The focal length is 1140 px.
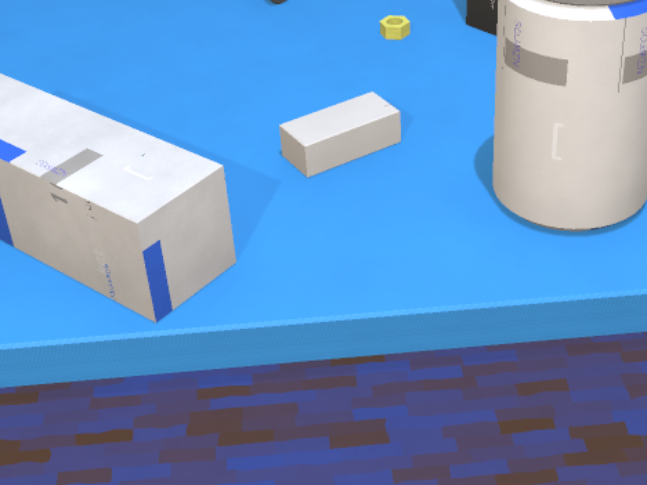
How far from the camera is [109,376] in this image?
0.60m

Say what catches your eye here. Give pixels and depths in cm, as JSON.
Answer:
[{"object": "box", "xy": [76, 191], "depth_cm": 57.9}, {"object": "nut", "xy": [394, 28], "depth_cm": 82.7}]

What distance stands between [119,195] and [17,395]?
124.3 cm

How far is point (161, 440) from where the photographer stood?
164.4 cm

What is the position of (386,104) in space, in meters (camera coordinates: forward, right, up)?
(0.712, 0.039, 0.087)

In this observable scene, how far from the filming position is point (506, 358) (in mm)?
1733

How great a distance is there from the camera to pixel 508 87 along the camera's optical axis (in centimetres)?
60.2

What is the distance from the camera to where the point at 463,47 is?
2.679 feet

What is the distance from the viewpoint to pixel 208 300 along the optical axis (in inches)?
23.84

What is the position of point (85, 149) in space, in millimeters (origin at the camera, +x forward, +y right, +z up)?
(610, -127, 49)

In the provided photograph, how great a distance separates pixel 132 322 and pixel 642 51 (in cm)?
29.4

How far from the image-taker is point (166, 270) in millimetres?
584

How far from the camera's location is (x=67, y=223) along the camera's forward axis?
1.965 ft
